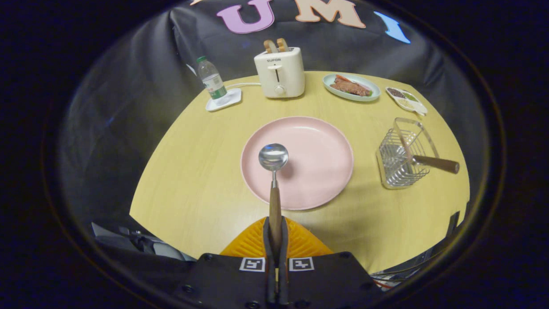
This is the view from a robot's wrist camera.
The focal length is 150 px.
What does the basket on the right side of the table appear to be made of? Metal wire
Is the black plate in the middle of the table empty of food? The plate in the middle of the table is pink rather than black, and it holds no food.
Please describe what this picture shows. A gripper holds a spoon over a pink plate on a light-coloured table, which also holds a toaster with bread, a bottle, a plate of food, a small divided tray and a wire basket, with large colourful letters on the dark backdrop behind.
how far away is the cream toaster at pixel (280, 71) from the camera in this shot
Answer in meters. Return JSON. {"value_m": 0.330}
